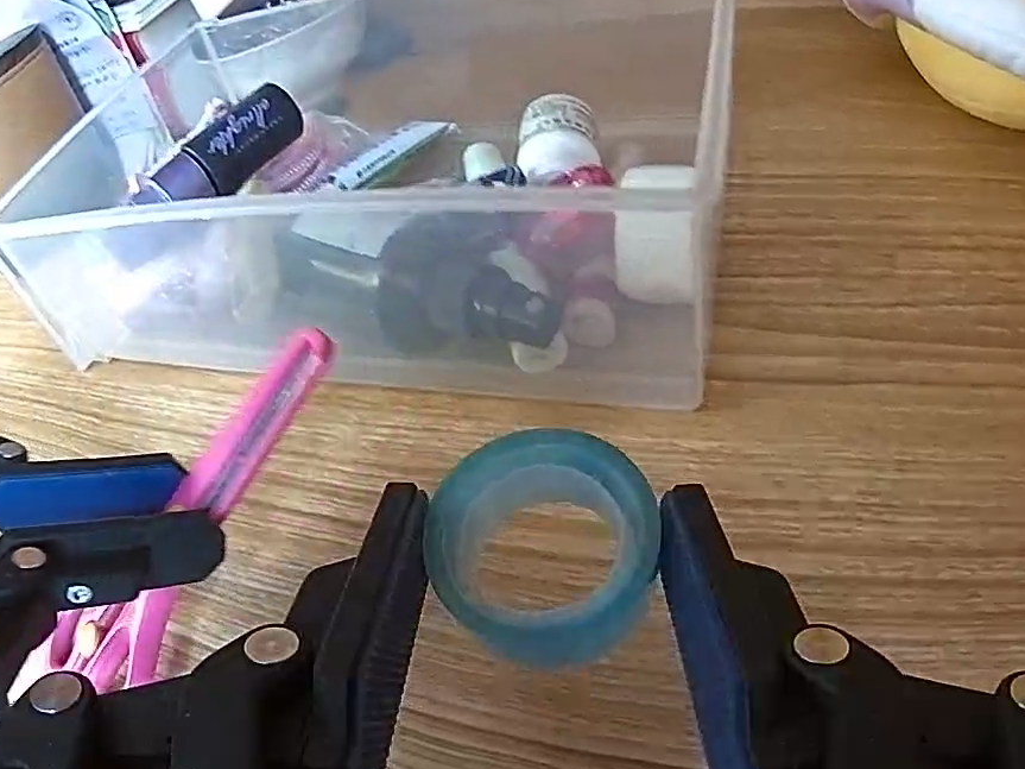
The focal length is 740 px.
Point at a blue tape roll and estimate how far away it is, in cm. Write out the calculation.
Location: (529, 468)
Endpoints: (541, 430), (541, 666)
Span in the image = 666 − 430 = 236 px
True span ≈ 4.0 cm
Depth = focal length × true span ÷ span in the image = 740 × 4.0 ÷ 236 = 12.5 cm
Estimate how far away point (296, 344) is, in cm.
17.6
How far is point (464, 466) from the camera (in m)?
0.12
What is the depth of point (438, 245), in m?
0.17
